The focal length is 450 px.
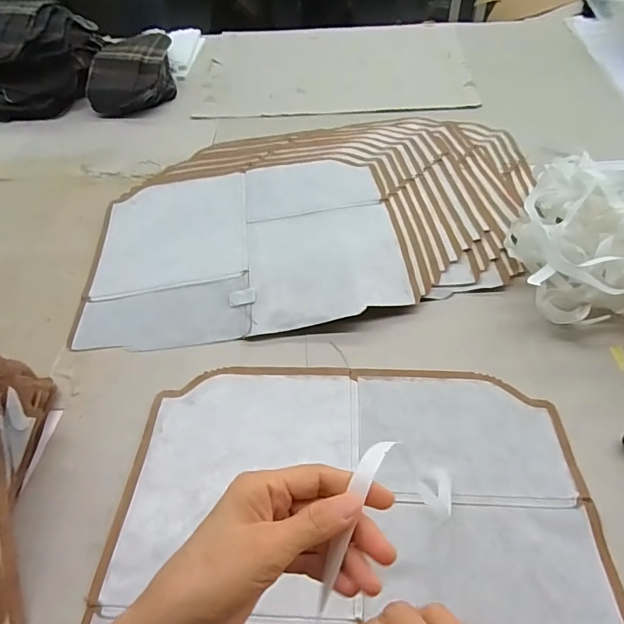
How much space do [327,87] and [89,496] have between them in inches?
33.24

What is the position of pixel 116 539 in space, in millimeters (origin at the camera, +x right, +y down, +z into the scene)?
(-171, 199, 392)

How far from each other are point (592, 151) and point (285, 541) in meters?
0.80

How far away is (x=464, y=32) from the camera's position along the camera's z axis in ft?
3.48

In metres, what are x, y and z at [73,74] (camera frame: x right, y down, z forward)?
(-0.489, -0.486, 0.920)

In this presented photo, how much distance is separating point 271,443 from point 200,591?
23.0cm

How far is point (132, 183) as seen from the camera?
0.75 metres

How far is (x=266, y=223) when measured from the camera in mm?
624

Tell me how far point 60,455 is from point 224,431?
16.9cm

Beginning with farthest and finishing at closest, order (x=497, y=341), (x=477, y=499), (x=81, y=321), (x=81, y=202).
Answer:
1. (x=81, y=202)
2. (x=81, y=321)
3. (x=497, y=341)
4. (x=477, y=499)

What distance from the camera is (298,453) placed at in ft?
1.43

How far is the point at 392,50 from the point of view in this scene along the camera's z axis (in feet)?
3.33

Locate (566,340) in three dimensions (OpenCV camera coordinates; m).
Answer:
(0.289, 0.032, 0.509)

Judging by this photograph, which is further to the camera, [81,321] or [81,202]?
[81,202]

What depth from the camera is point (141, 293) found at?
1.904 feet

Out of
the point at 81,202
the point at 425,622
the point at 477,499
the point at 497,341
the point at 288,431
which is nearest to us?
the point at 425,622

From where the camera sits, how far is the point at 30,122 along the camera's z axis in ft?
2.98

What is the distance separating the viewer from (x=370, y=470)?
0.27 meters

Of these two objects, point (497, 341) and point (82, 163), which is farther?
point (82, 163)

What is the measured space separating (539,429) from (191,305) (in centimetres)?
41.1

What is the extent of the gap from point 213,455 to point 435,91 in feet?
2.69

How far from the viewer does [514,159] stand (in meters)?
0.72

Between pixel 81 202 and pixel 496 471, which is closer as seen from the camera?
pixel 496 471
